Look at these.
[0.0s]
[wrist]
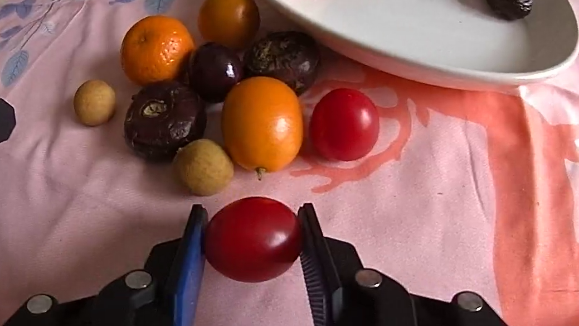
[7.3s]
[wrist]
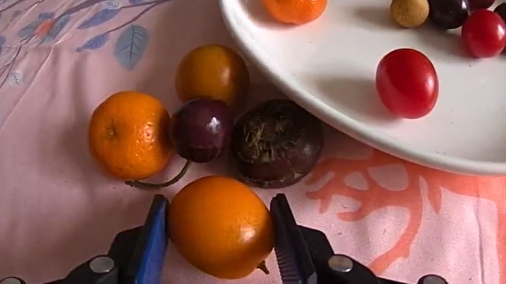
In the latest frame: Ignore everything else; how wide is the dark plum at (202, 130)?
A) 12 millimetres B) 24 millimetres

B

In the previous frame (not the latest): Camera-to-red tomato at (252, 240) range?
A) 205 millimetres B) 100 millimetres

B

